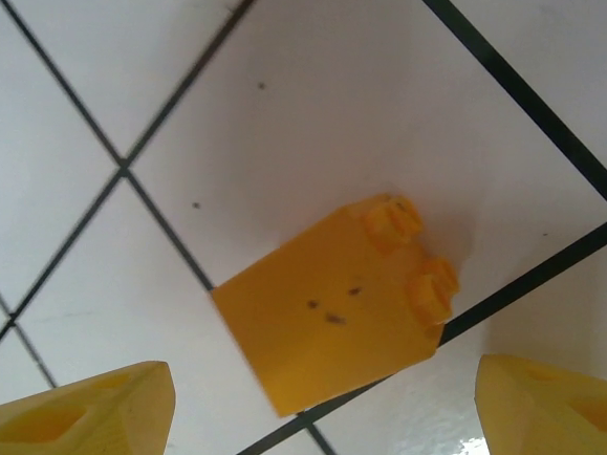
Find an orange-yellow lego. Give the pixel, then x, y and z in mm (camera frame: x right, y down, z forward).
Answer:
(332,312), at (6, 17, 81)

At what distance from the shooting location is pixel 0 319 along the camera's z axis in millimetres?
187

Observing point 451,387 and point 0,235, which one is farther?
point 0,235

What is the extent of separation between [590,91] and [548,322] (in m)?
0.05

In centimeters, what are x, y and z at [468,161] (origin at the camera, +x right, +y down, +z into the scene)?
(3.8, -1.5, 9.4)

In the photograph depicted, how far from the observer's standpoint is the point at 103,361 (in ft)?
0.53

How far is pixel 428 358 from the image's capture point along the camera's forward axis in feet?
0.25

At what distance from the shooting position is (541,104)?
0.09m

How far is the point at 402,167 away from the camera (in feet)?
0.33

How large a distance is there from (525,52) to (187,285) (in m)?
0.11

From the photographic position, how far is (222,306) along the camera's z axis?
3.53 inches

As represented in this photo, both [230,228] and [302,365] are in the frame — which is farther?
[230,228]

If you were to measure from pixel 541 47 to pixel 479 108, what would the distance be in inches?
0.65

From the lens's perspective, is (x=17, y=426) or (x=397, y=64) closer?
(x=17, y=426)

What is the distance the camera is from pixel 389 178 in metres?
0.10

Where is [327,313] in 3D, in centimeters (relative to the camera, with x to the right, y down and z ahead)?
(0.5, 1.7, 8.1)

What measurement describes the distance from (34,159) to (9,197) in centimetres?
2.4

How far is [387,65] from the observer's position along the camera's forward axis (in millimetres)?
98
